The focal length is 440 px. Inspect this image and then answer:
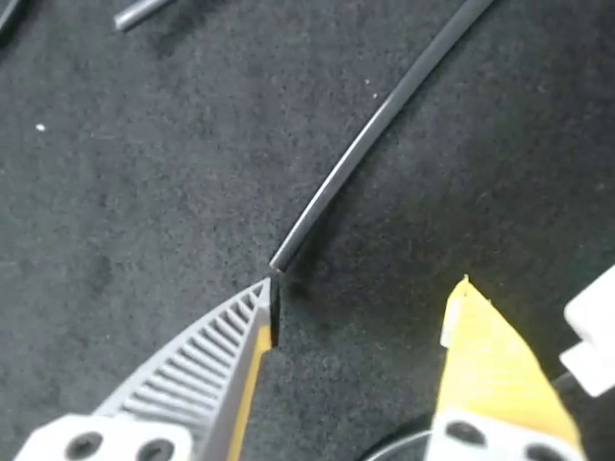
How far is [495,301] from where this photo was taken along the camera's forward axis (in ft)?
0.385

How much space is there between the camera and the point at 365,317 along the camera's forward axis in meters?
0.125

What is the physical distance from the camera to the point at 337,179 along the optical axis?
0.120 m

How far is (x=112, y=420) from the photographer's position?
0.240ft

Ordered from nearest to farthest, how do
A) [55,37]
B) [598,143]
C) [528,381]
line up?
[528,381] → [598,143] → [55,37]

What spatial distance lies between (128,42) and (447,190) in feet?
0.320

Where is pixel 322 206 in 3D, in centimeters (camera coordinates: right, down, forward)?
(0.7, -0.5, 12.2)

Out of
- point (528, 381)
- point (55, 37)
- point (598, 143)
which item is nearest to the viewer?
point (528, 381)

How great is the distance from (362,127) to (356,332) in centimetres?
5.8

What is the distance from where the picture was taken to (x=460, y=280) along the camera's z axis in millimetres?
118

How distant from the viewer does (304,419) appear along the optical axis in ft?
0.437

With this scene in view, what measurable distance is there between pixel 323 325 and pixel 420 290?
0.096 ft

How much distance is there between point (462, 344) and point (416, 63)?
6.9 centimetres

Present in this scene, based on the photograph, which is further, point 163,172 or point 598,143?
point 163,172

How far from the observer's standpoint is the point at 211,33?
0.120m

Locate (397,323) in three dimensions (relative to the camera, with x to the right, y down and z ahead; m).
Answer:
(0.028, 0.028, 0.123)

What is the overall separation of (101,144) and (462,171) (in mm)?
103

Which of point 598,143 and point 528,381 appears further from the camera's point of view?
point 598,143

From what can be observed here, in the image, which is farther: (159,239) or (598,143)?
(159,239)

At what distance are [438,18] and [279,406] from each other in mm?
117

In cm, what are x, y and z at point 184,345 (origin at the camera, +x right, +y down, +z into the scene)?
(-2.4, 2.6, 9.4)

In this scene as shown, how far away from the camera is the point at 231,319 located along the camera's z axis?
4.11 inches

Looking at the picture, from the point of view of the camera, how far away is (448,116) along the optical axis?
0.112 m
